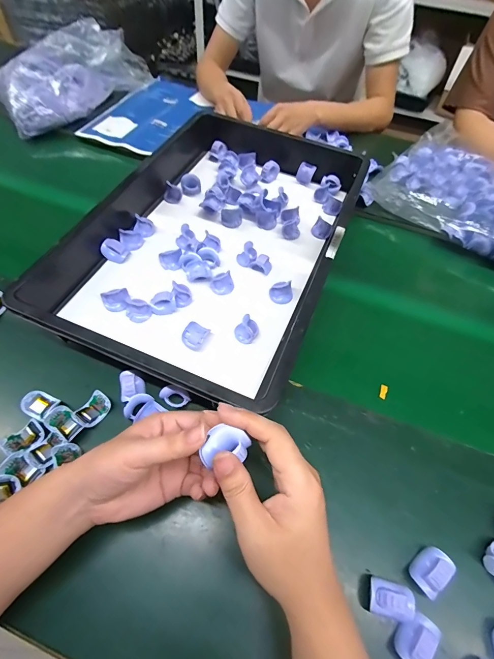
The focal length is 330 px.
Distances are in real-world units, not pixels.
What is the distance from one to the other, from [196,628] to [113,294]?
1.319 ft

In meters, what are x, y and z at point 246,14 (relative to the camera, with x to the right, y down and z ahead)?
(-0.002, -0.812, 0.852)

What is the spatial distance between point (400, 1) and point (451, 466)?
37.76 inches

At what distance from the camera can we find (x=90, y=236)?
20.06 inches

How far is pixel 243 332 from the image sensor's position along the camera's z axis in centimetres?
47.0

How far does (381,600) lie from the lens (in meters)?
0.312

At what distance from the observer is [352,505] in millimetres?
382

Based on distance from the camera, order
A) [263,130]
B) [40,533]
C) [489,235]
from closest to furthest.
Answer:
[40,533], [489,235], [263,130]

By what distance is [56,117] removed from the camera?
73.5cm

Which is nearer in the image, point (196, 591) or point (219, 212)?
point (196, 591)

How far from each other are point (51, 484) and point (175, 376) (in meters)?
0.146

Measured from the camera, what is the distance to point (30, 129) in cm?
73.2

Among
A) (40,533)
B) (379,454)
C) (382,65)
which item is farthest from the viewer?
(382,65)

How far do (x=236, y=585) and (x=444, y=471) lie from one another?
0.268m

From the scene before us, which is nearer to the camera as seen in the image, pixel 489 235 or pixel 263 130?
pixel 489 235

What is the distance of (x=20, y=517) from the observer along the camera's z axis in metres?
0.282

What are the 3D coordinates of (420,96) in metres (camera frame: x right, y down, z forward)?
(1.037, -1.393, 1.980)

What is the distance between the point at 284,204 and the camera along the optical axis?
24.74 inches

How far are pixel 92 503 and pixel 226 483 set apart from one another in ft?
0.416

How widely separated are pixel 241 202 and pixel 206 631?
60.8 centimetres

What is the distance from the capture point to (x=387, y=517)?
0.371 metres

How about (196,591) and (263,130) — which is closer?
(196,591)

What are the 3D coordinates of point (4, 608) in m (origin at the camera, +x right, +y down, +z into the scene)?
(-0.212, 0.245, 0.289)
